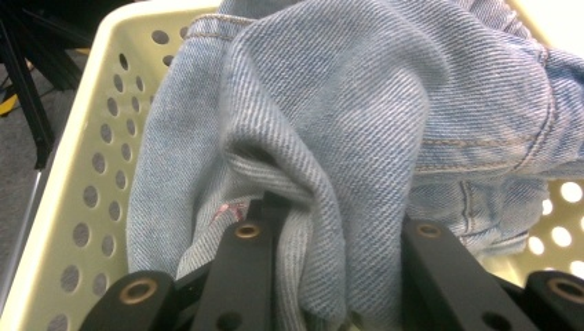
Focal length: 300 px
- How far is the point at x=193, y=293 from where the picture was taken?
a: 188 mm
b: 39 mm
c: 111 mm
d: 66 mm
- d
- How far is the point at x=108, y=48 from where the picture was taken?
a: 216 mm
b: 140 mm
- b
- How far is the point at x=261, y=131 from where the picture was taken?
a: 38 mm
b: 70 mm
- b
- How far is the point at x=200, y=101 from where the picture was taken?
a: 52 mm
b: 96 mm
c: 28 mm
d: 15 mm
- b
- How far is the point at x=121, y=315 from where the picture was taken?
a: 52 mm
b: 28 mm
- a
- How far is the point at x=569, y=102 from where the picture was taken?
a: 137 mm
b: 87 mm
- b
